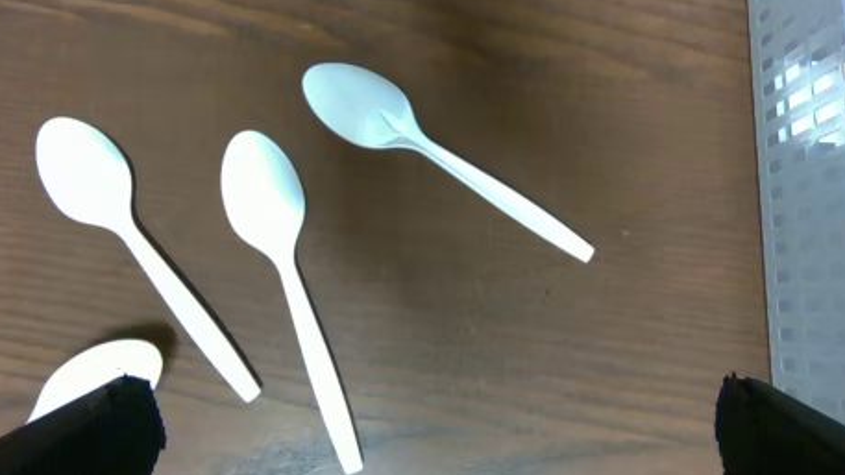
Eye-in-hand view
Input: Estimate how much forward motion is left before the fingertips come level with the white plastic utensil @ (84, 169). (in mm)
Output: 193
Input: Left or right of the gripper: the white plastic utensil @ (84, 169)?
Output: left
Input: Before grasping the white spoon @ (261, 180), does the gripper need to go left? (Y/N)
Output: Y
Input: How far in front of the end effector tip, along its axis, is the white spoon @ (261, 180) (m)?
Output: 0.194
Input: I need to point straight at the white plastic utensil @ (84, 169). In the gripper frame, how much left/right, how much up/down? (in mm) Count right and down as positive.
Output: -167, 41
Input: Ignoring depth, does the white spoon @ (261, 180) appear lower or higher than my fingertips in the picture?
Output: higher
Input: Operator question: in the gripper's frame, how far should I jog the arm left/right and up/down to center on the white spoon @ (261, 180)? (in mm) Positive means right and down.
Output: -82, 47
